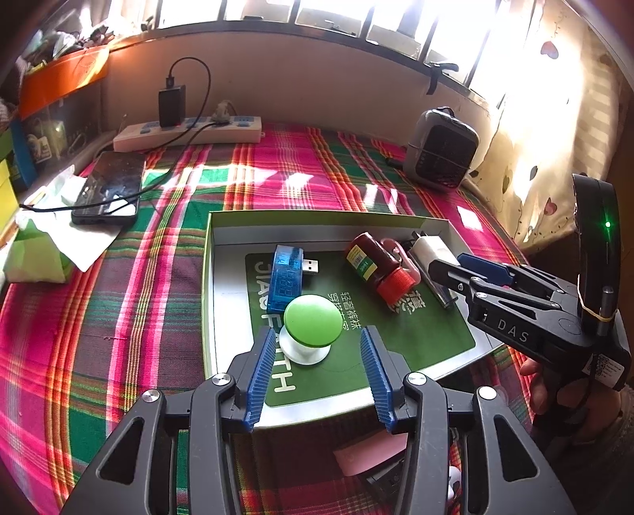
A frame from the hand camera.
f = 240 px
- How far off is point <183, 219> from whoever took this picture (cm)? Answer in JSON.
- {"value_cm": 20}
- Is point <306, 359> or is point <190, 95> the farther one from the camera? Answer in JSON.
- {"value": "point <190, 95>"}
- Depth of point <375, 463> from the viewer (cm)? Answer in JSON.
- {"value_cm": 10}
